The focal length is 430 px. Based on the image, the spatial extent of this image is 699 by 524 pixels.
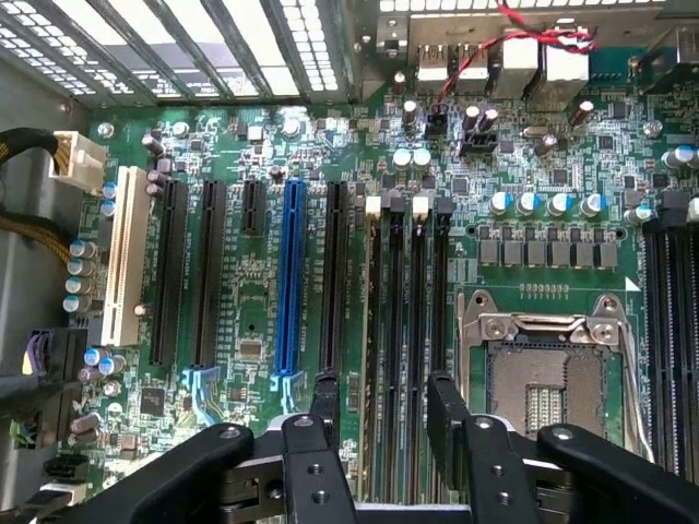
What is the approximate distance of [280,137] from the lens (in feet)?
0.706

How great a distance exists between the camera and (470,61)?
0.175 metres

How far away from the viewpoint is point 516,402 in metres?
0.188

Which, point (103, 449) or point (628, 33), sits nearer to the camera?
point (628, 33)

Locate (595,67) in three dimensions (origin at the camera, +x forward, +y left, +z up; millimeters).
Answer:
(194, -113, 91)

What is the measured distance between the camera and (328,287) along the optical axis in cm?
19.5

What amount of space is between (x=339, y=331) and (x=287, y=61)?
0.118 metres

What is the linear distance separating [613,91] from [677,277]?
0.091m

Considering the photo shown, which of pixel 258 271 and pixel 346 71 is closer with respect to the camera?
pixel 346 71

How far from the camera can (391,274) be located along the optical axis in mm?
199

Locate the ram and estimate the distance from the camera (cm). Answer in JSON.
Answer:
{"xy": [370, 329], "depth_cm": 19.8}

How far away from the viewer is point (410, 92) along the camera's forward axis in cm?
21.0

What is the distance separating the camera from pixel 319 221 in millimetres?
208

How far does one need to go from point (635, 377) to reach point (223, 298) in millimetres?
188

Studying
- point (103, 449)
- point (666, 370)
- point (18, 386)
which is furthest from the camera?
point (103, 449)

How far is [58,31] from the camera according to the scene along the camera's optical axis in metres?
0.165

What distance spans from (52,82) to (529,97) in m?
0.225

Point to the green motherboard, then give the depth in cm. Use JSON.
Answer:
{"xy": [246, 164], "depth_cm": 21.5}

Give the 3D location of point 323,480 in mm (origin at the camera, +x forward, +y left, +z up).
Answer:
(81, 5, -41)
